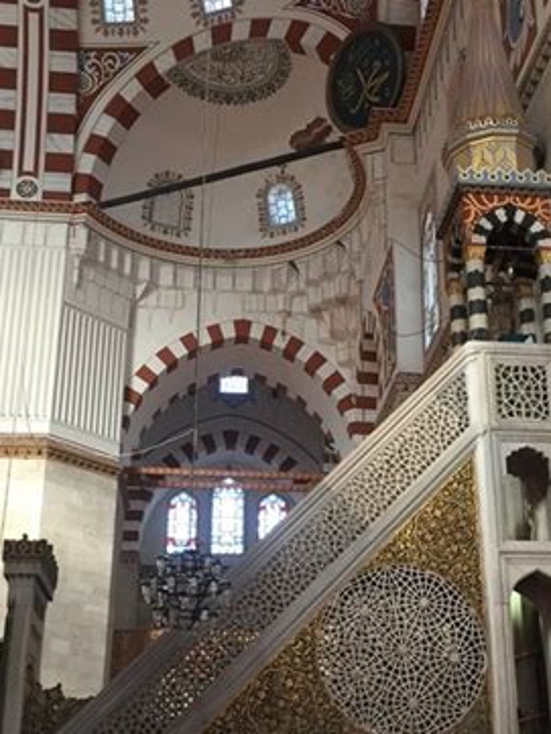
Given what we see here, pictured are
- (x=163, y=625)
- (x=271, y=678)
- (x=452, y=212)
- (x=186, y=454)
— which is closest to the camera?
(x=271, y=678)

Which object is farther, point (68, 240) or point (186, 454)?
point (186, 454)

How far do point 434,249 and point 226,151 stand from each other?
525 centimetres

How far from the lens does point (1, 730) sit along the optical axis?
514 cm

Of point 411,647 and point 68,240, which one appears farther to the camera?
point 68,240

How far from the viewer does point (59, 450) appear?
37.3 ft

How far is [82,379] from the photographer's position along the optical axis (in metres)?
12.0

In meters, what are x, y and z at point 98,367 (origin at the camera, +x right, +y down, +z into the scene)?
(-1.92, 0.00, 12.23)

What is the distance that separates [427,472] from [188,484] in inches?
317

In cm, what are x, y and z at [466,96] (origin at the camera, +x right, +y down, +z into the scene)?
(118, -167, 682)

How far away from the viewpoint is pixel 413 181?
425 inches

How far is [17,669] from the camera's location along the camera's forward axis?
17.2ft

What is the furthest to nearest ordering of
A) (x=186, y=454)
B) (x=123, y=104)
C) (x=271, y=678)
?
(x=186, y=454), (x=123, y=104), (x=271, y=678)

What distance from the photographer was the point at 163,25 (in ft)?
42.5

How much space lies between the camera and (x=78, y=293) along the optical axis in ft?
40.3

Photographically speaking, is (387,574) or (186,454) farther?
(186,454)

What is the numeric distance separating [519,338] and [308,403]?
7.38 metres

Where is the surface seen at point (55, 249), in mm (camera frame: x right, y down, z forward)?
(-2365, -1271, 12199)

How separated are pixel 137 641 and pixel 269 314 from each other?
13.8ft

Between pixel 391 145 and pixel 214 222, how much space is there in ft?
11.7

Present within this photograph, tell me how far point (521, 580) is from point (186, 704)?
1.82 meters

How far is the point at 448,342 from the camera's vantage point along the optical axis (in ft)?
26.8

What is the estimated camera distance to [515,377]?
609 cm
